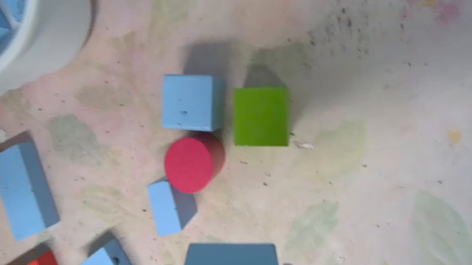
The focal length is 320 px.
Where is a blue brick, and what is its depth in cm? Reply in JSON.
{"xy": [16, 165], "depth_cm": 22.9}
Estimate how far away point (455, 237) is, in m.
0.178
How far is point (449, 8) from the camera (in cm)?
17.9
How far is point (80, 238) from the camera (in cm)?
23.4
